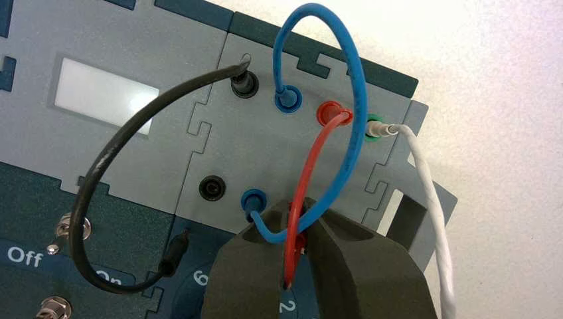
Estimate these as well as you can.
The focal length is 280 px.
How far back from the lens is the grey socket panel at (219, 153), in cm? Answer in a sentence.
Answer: Measured from the camera, the grey socket panel at (219, 153) is 15 centimeters away.
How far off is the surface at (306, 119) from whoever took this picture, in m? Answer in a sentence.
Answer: The range from the camera to the surface at (306, 119) is 0.15 meters.
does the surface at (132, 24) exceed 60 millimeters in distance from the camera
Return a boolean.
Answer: True
